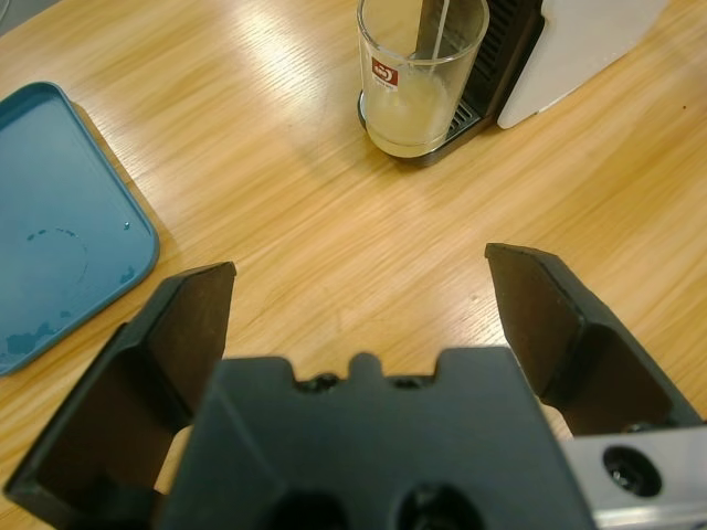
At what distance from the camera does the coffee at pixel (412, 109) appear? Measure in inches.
8.1 inches.
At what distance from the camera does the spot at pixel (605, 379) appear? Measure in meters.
0.072 meters.
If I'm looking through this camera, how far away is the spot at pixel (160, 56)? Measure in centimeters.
31.0 centimeters.
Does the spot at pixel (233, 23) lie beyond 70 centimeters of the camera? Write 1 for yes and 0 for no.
0
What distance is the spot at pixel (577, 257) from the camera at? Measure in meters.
0.255 meters.
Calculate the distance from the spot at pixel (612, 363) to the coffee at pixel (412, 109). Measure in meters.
0.187 meters.
